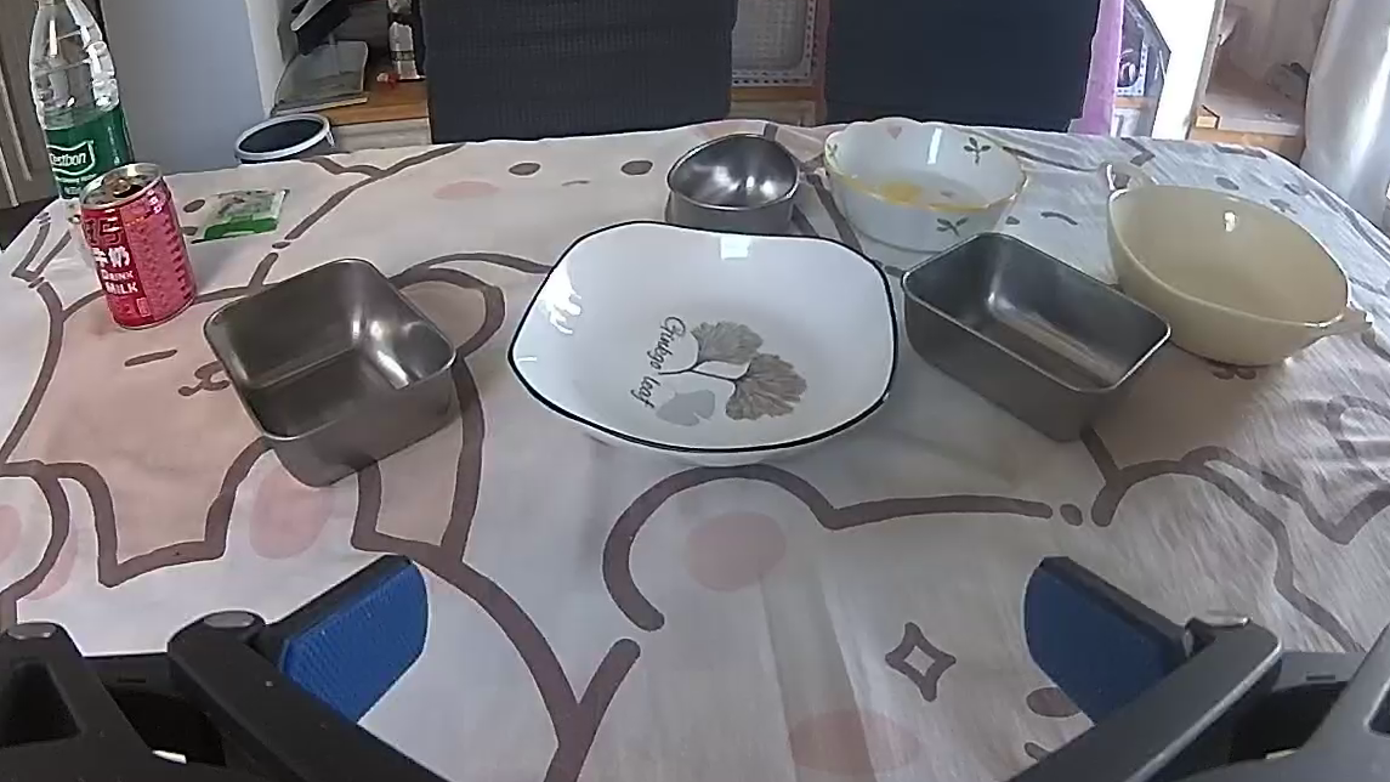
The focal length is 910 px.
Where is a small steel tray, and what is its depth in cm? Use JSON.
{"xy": [340, 368], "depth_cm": 47.6}
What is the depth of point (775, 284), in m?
0.463
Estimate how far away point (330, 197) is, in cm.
64.3
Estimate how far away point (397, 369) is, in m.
0.474
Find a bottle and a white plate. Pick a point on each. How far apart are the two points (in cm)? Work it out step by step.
Bottle: pixel (71, 72), depth: about 46.2 cm
White plate: pixel (704, 346), depth: about 43.8 cm
Offset across the image: about 45.7 cm
Depth offset = 46.2 - 43.8 = 2.4 cm
Distance = sqrt(offset across the image^2 + depth offset^2) = sqrt(45.7^2 + 2.4^2) = 45.8 cm
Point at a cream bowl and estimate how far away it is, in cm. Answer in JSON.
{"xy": [1244, 285], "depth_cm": 50.4}
